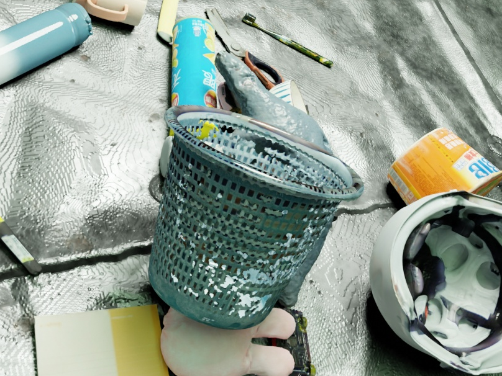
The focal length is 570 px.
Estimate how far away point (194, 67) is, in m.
0.824
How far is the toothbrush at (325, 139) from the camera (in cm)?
89.7
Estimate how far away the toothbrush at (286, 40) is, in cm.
103.0
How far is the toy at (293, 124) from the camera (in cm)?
76.6
